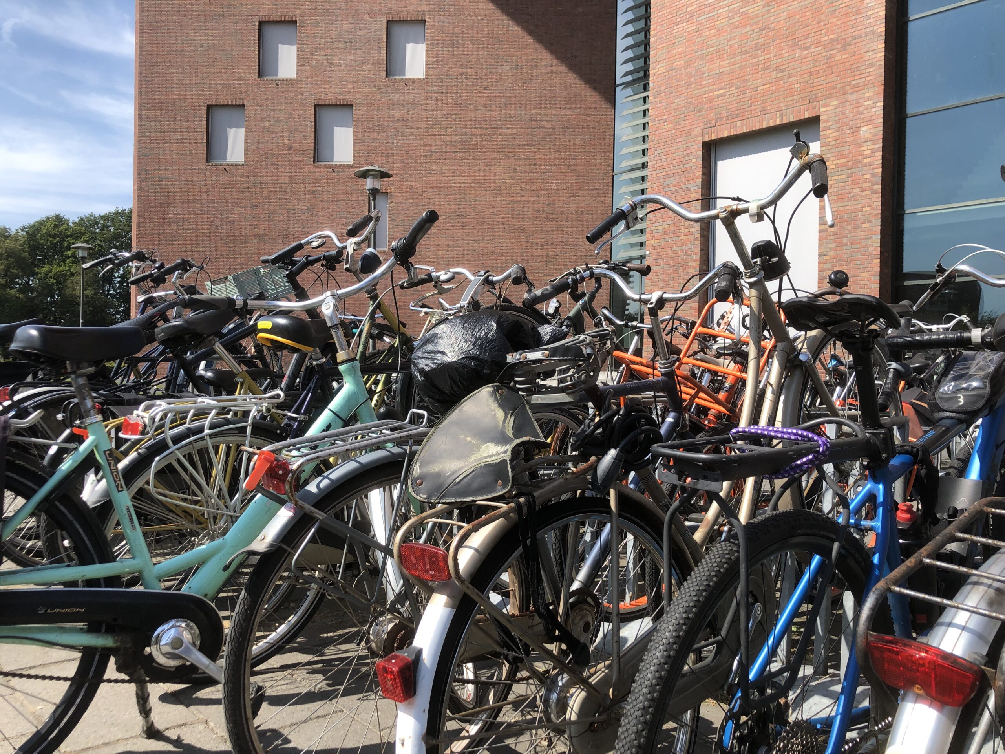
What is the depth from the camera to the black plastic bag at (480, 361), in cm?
233.8
